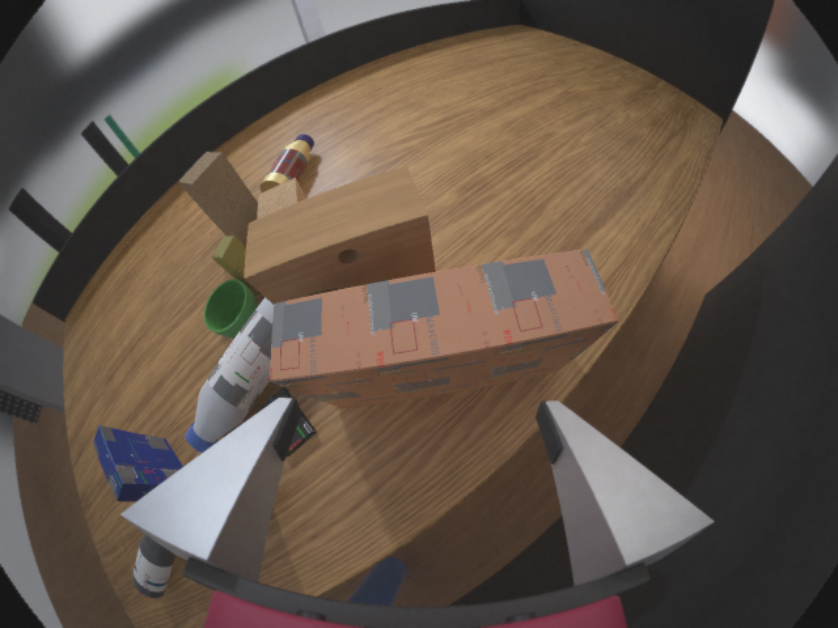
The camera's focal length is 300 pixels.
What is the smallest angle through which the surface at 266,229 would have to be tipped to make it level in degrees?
0 deg.
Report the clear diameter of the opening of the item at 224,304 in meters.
0.052m.
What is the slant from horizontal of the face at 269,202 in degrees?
0 deg.
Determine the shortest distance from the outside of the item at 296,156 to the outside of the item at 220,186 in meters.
0.017m.
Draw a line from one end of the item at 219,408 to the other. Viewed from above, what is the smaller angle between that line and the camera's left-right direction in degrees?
56 deg.
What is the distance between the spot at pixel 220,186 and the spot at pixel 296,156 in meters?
0.117m.
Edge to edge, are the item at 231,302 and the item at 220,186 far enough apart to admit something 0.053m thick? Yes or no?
Yes.
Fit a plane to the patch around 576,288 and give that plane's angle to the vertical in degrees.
90 deg.
